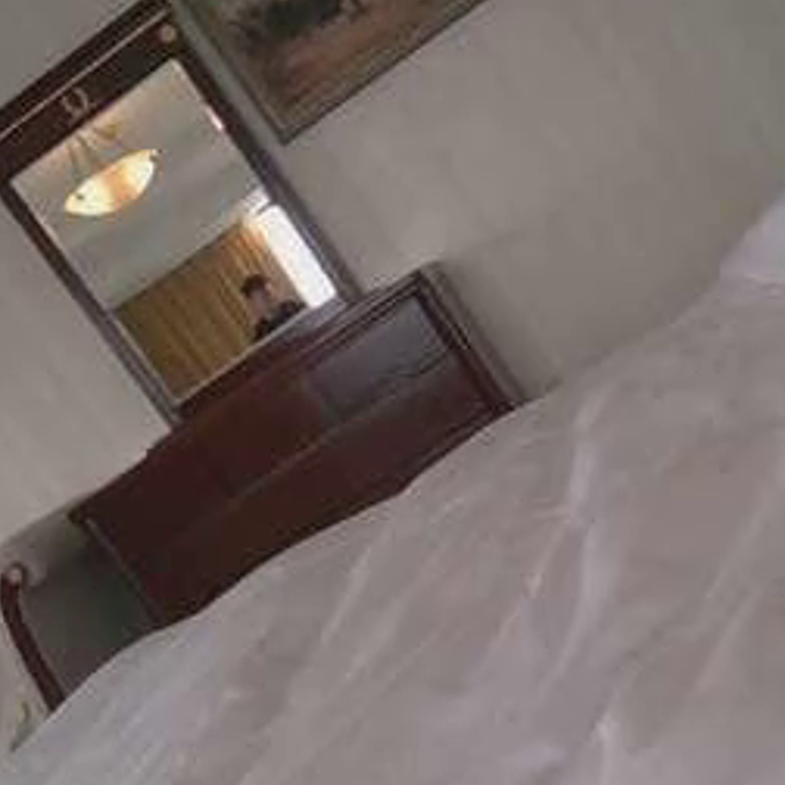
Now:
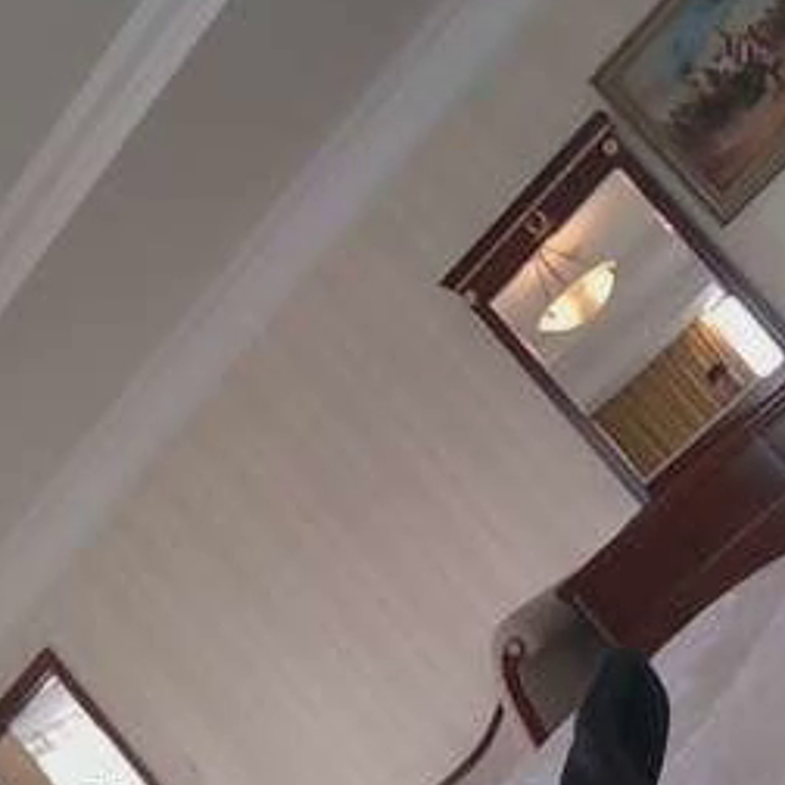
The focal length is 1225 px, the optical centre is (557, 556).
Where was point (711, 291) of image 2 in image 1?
[259, 197]
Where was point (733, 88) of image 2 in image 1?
[307, 0]
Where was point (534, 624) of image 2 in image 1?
[38, 549]
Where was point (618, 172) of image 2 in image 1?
[174, 64]
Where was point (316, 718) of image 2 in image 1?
out of view
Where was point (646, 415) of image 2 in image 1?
[178, 319]
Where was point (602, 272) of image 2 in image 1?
[143, 160]
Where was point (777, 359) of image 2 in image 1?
[327, 292]
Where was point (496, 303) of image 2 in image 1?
[18, 180]
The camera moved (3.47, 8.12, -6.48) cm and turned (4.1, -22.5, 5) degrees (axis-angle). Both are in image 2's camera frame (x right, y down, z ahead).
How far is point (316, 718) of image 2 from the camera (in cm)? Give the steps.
In image 1: out of view, so can't triangulate
Estimated depth: about 448.9 cm
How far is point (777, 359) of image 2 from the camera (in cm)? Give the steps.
In image 1: (327, 292)
Lens distortion: small
With the camera's turn undone = (327, 292) rotated by (-4.1, 22.5, -5) degrees = (795, 383)
Shift in y = 383 - 359 = 24 px
Pixels from centre = 383 - 556 = -173 px
Depth = (focal length * move down - pixels from centre * move ahead) / shift = (1225 * 8.12 - (-173) * (-6.48)) / 24 = (9947 - 1121.04) / 24 = 8825.96 / 24 = 367.7 cm
